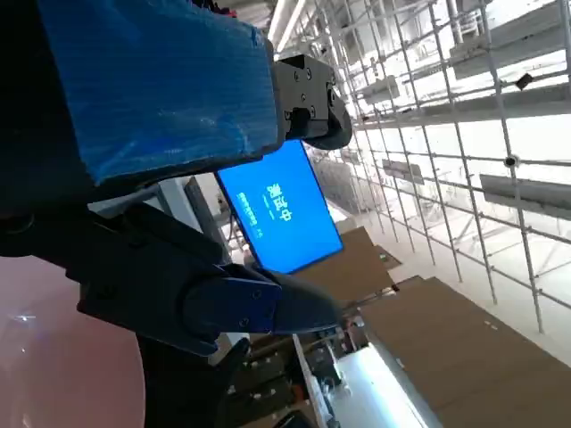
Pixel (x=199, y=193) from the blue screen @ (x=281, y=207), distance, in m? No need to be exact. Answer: From pixel (x=199, y=193) to the blue screen @ (x=281, y=207) it is 0.3 m.
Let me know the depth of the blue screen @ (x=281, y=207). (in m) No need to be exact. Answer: By my estimate, the blue screen @ (x=281, y=207) is 1.4 m from the camera.
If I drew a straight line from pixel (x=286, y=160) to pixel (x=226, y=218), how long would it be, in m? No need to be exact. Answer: The direct distance between pixel (x=286, y=160) and pixel (x=226, y=218) works out to 0.4 m.
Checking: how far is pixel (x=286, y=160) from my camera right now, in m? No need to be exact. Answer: The distance from the camera to pixel (x=286, y=160) is 1.4 m.
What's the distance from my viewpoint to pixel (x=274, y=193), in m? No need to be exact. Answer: The camera sees pixel (x=274, y=193) at a depth of 1.4 m.
